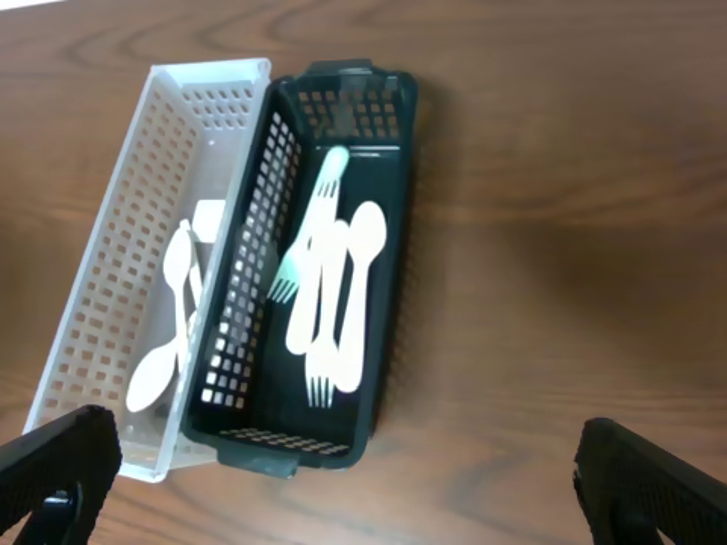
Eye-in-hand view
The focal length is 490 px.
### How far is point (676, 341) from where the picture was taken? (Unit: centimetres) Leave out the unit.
35.1

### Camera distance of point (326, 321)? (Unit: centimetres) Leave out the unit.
39.9

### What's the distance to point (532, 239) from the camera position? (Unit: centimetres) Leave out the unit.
39.9

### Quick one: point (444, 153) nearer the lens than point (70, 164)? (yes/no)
Yes

